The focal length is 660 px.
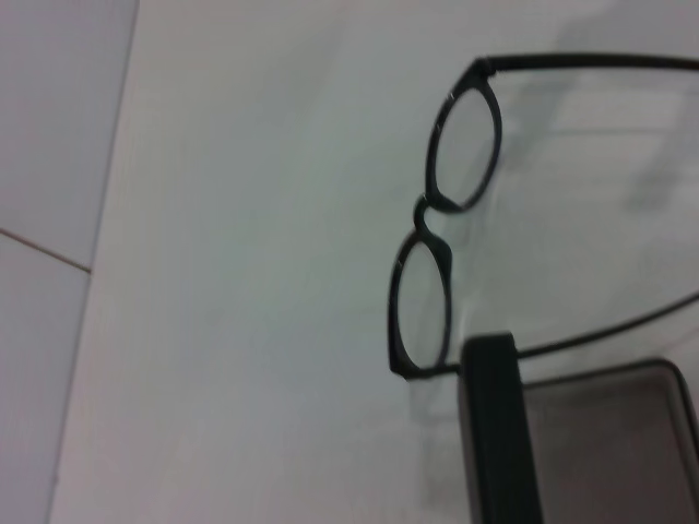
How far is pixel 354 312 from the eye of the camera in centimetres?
34.6

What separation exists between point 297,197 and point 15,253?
7.16 inches

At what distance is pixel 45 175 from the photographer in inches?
17.80

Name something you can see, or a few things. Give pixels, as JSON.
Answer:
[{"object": "glasses", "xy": [438, 251]}]

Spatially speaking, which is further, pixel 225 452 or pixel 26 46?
pixel 26 46

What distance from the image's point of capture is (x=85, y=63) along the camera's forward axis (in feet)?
1.676

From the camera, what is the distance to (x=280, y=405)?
34.7cm

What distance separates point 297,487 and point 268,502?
0.018 metres

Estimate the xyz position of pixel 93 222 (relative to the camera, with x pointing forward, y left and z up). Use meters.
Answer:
(0.475, 0.176, 0.030)

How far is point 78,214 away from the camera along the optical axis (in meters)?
0.465

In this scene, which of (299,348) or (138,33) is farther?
(138,33)

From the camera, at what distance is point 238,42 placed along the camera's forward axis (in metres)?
0.480

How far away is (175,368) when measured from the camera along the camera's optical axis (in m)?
0.399

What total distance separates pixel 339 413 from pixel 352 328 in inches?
1.72

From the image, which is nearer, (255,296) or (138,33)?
(255,296)

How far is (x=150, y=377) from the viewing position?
40.7 centimetres

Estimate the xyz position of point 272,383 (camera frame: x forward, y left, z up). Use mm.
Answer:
(355, 37, -64)

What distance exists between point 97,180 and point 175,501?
0.244 m
